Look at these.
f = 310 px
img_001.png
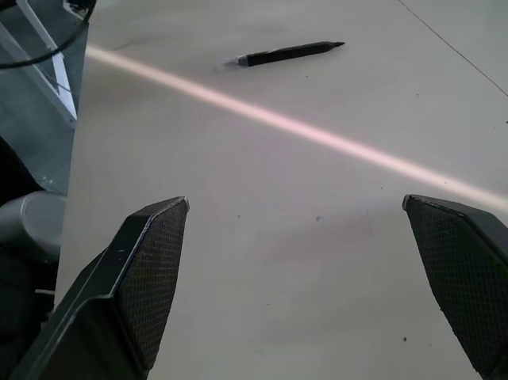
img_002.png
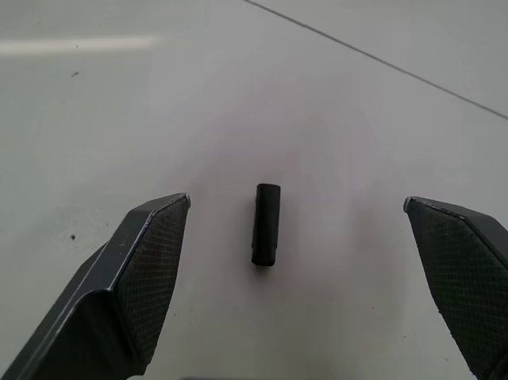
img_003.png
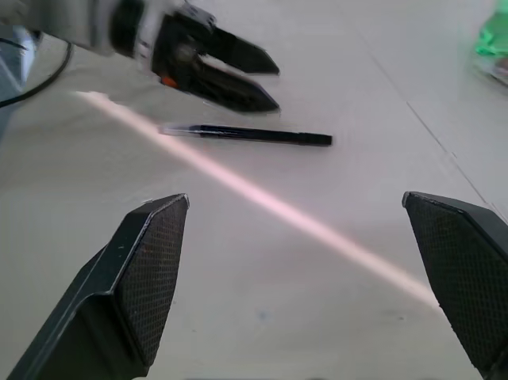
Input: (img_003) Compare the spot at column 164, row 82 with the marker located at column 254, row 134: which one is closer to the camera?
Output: the spot at column 164, row 82
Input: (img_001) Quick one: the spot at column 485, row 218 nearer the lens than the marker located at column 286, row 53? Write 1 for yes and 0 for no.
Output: 1
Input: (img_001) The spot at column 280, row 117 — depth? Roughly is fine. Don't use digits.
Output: twenty-nine centimetres
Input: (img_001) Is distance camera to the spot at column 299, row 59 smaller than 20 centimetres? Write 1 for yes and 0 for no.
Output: 0
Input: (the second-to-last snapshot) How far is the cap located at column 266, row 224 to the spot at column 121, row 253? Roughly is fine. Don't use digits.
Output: seven centimetres
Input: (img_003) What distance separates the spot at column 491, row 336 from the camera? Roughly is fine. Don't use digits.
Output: six centimetres
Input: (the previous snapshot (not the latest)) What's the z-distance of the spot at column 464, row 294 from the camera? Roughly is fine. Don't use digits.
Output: seven centimetres
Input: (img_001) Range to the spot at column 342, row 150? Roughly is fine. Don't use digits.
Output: twenty-six centimetres
